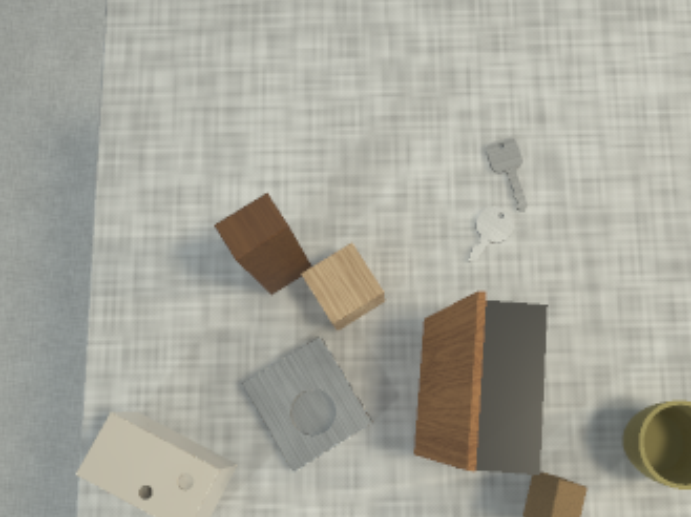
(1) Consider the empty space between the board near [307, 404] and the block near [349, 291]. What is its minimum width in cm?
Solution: 1.1
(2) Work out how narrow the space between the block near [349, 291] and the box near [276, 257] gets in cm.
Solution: 0.7
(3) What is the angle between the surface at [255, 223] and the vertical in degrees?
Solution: 90
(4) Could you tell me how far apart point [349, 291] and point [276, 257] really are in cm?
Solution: 5.4
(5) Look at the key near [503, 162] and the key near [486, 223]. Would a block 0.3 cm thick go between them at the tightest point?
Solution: Yes.
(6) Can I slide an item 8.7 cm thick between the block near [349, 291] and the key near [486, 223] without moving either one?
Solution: No.
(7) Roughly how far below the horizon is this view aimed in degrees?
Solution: 76
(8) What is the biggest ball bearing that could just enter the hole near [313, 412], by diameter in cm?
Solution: 2.9
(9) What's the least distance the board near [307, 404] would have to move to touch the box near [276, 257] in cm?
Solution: 4.2
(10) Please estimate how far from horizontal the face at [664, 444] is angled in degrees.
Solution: 0
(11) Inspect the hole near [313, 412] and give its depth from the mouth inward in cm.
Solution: 0.9
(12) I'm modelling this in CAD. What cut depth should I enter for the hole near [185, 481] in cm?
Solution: 0.3
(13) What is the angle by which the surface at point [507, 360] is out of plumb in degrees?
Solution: 90
